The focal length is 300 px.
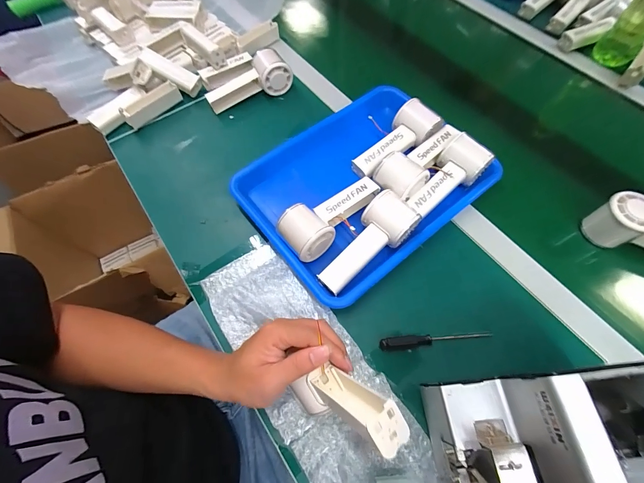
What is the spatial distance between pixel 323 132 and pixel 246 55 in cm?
24.0

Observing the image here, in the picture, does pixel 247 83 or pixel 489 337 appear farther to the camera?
pixel 247 83

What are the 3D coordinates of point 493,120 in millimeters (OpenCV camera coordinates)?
(530, -374, 920)

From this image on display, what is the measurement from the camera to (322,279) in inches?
14.53

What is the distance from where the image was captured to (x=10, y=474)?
17.8 cm

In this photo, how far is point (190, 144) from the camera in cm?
51.7

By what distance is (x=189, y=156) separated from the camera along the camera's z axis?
511 millimetres

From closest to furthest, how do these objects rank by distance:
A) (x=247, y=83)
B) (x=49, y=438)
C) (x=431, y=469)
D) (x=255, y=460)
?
(x=49, y=438), (x=431, y=469), (x=255, y=460), (x=247, y=83)

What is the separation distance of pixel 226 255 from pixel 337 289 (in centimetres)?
16.7

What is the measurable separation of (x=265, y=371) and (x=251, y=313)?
11.2 centimetres

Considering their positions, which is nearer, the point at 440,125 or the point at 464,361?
the point at 464,361

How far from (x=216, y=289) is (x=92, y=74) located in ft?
1.68

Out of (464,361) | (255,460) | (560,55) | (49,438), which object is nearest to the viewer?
(49,438)

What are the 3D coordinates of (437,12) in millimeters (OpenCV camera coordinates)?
(298, -590, 769)

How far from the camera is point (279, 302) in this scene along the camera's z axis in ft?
1.26

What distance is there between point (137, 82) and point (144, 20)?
0.636ft

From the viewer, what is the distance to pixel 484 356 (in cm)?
34.9

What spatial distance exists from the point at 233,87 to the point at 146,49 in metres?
0.17

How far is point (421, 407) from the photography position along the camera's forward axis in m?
0.33

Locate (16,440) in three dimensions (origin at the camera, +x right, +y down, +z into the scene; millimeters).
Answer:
(-196, 128, 191)

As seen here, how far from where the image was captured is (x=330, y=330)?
0.30 meters

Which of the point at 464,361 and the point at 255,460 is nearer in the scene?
the point at 464,361

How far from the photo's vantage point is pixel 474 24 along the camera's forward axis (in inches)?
31.18
